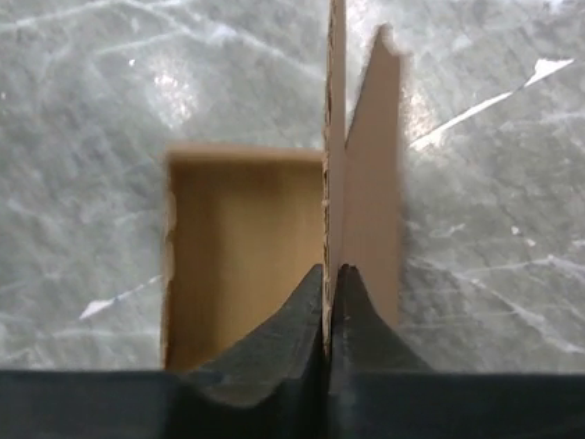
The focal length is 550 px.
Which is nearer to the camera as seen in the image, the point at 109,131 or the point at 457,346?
the point at 457,346

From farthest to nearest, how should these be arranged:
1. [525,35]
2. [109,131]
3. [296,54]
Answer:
1. [109,131]
2. [296,54]
3. [525,35]

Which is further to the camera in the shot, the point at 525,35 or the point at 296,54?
the point at 296,54

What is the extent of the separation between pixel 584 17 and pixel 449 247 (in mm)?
146

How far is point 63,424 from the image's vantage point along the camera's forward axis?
3.4 cm

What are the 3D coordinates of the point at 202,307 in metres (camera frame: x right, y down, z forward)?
(-0.050, 0.050, 0.319)

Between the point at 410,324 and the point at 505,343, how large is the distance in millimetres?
53

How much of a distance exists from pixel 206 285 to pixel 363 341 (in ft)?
0.78

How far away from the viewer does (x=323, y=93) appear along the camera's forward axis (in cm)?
31.5

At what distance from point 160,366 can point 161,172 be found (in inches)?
4.58

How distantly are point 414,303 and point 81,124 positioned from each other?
0.760ft

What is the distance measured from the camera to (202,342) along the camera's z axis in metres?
0.32

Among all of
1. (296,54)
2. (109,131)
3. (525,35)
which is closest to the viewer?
(525,35)

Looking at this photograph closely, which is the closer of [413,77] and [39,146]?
[413,77]

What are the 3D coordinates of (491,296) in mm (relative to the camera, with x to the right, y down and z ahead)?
(110, 43, 293)

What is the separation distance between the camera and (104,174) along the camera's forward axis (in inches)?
13.77

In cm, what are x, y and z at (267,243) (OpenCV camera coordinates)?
(-1.4, 1.4, 31.6)

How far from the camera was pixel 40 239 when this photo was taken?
0.36 m

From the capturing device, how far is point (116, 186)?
34.8cm

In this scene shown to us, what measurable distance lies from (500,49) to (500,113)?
0.04 m

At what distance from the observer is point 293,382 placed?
7.4 cm

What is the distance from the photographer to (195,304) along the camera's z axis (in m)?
0.32

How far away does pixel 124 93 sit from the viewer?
0.35 m
